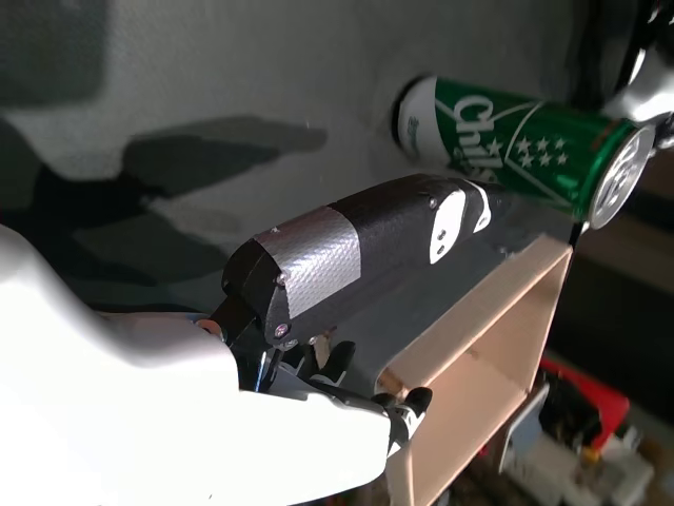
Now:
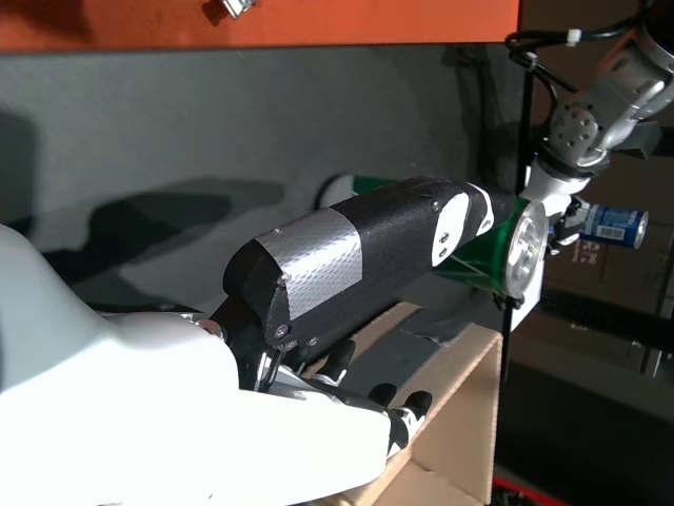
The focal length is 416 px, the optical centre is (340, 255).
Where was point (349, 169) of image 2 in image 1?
[433, 68]
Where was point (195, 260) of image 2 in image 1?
[278, 174]
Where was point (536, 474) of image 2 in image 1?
[579, 357]
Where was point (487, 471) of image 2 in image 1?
[534, 364]
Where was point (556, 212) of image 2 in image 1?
[664, 112]
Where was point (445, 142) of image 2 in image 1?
[546, 27]
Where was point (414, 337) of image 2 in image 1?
[482, 246]
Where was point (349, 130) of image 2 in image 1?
[436, 23]
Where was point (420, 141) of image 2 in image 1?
[516, 29]
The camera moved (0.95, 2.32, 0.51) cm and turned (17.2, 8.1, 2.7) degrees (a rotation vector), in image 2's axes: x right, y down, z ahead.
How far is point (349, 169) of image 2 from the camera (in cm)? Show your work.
Match in image 1: (433, 68)
Lens distortion: small
Corrected for the turn = (433, 68) rotated by (-17.2, -8.1, -2.7) degrees = (362, 204)
Shift in y = 204 - 169 = 35 px
Pixels from centre = 204 - 255 = -51 px
Depth = (focal length · move down - pixels from centre · move ahead) / shift = (416 · 2.32 - (-51) · 0.51) / 35 = (965.12 - (-26.01)) / 35 = 991.13 / 35 = 28.3 cm
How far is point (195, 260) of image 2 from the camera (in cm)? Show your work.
Match in image 1: (278, 174)
Lens distortion: small
Corrected for the turn = (278, 174) rotated by (-17.2, -8.1, -2.7) degrees = (216, 304)
Shift in y = 304 - 260 = 44 px
Pixels from centre = 304 - 255 = 49 px
Depth = (focal length · move down - pixels from centre · move ahead) / shift = (416 · 2.32 - 49 · 0.51) / 44 = (965.12 - 24.99) / 44 = 940.13 / 44 = 21.4 cm
